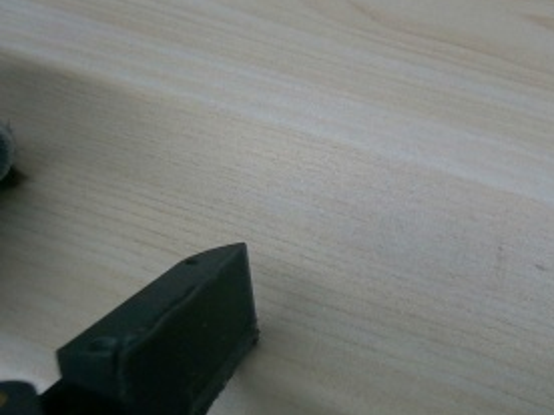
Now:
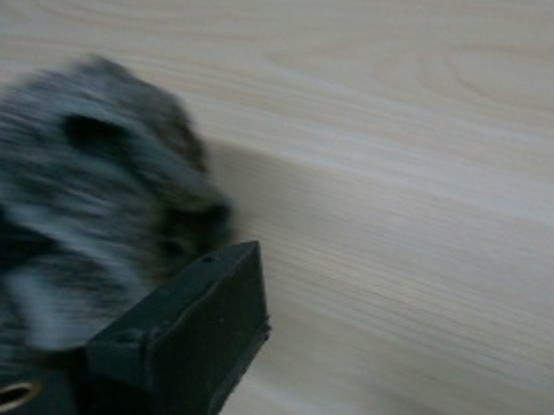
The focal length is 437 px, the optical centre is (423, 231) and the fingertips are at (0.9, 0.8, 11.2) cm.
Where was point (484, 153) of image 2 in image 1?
[374, 87]
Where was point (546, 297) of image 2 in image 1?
[439, 258]
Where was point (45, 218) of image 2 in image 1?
out of view
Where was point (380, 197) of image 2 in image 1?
[238, 134]
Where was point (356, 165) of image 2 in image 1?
[209, 94]
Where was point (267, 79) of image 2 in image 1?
out of view
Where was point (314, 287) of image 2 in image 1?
[139, 245]
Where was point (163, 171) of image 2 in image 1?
out of view
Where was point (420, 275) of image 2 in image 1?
[284, 231]
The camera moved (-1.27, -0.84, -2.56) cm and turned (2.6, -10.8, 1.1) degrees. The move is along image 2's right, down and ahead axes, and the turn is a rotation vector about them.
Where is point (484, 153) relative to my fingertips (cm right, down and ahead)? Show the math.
In image 1: (374, 87)
Lens distortion: small
Without the rotation = (374, 87) rotated by (-2.6, 10.8, -1.1) degrees = (454, 109)
Parallax in y = 109 - 153 = -44 px
Pixels from centre = 109 - 231 = -122 px
Depth = (focal length × move down - pixels from centre × move ahead) / parallax = (437 × (-0.84) - (-122) × (-2.56)) / (-44) = (-367.08 - 312.32) / (-44) = -679.4 / (-44) = 15.4 cm
Right of the camera = (x - centre x) × depth / focal length = (484 - 423) × 15.4 / 437 = 2.1 cm
Down from the camera = (y - centre y) × depth / focal length = (153 - 231) × 15.4 / 437 = -2.7 cm
Offset = (right, down, depth) - fingertips = (2.1, -2.7, 15.4) - (0.9, 0.8, 11.2) = (1.2, -3.5, 4.2) cm
Between the fingers? no
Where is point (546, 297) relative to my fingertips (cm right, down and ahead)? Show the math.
In image 1: (439, 258)
Lens distortion: small
Without the rotation = (439, 258) rotated by (-2.6, 10.8, -1.1) degrees = (524, 278)
Parallax in x = 524 - 546 = -22 px
Pixels from centre = 524 - 423 = 101 px
Depth = (focal length × move right - pixels from centre × move ahead) / parallax = (437 × (-1.27) - 101 × (-2.56)) / (-22) = (-554.99 - (-258.56)) / (-22) = -296.43 / (-22) = 13.5 cm
Right of the camera = (x - centre x) × depth / focal length = (546 - 423) × 13.5 / 437 = 3.8 cm
Down from the camera = (y - centre y) × depth / focal length = (297 - 231) × 13.5 / 437 = 2.0 cm
Offset = (right, down, depth) - fingertips = (3.8, 2.0, 13.5) - (0.9, 0.8, 11.2) = (2.9, 1.2, 2.3) cm
Between the fingers? no
